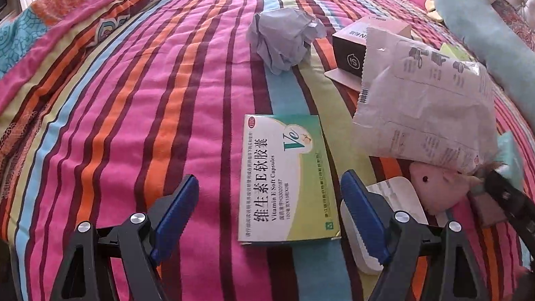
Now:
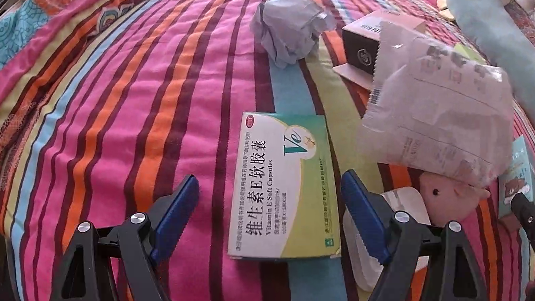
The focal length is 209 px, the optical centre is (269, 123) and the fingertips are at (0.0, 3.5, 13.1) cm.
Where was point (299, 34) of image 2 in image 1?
[293, 43]
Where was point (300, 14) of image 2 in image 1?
[293, 23]
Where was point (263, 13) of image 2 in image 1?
[259, 23]
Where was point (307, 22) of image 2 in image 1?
[299, 31]
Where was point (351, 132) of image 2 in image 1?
[344, 131]
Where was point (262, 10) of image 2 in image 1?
[258, 21]
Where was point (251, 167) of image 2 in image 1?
[255, 162]
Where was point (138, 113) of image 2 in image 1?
[144, 119]
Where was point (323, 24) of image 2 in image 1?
[314, 33]
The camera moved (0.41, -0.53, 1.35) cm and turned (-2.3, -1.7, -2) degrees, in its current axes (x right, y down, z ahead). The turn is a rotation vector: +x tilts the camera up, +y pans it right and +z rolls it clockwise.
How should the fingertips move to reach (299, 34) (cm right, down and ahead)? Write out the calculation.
Same point in image 1: (293, 43)
Lens distortion: small
With the camera's turn undone = (293, 43) rotated by (2.3, 1.7, 2) degrees = (303, 34)
Shift in x = 303 - 299 = 4 px, too small to triangulate
Depth by eye: about 16.0 cm
Right of the camera: about 2.5 cm
Down from the camera: about -7.3 cm
Offset = (right, down, depth) - fingertips = (2.5, -7.3, 16.0) - (0.0, 3.5, 13.1) = (2.5, -10.8, 2.9) cm
Is that point where the fingertips would close? no
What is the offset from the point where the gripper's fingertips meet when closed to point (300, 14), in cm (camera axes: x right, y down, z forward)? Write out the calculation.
Same point in image 1: (293, 23)
Lens distortion: too large to triangulate
Depth by eye: about 15.5 cm
Right of the camera: about 2.6 cm
Down from the camera: about -9.1 cm
Offset = (right, down, depth) - fingertips = (2.6, -9.1, 15.5) - (0.0, 3.5, 13.1) = (2.6, -12.6, 2.4) cm
Is that point where the fingertips would close? no
